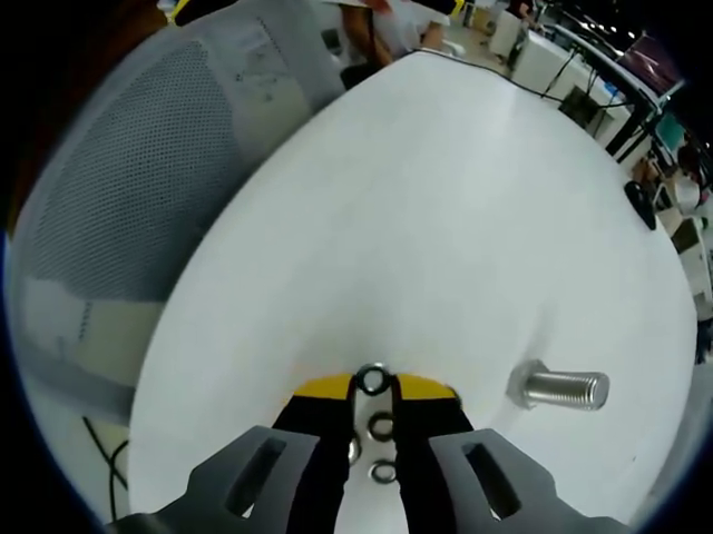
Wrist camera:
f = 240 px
(1) Could you work out the distance between the spot at pixel column 474, row 372 and the small washer @ column 372, row 368? (in metres) Just the number.
Solution: 0.060
(2) Could you work out the distance between the spot at pixel column 423, row 323 and the spot at pixel column 242, row 431? (in metres) Just the number.
Solution: 0.132
(3) Could you work out the distance between the spot at pixel column 277, row 288 and the spot at pixel column 216, row 277? (in metres) Just the number.
Solution: 0.049
(4) Could you work out the distance between the spot at pixel column 308, row 438 and the spot at pixel column 469, row 120? (in metres) Just the number.
Solution: 0.273
(5) Is the spot at pixel column 469, row 120 or the small washer @ column 372, row 368 the nearer one?
Solution: small washer @ column 372, row 368
(6) So is the spot at pixel column 277, row 288 further from the camera than 0.2 m, would you say?
Solution: no
(7) In this picture, how far from the camera is the spot at pixel column 216, row 277? (in metres) Just the number.
Solution: 0.139
(8) Given the spot at pixel column 474, row 372 and the spot at pixel column 308, row 438, return the one closer to the camera.
Solution: spot at pixel column 308, row 438
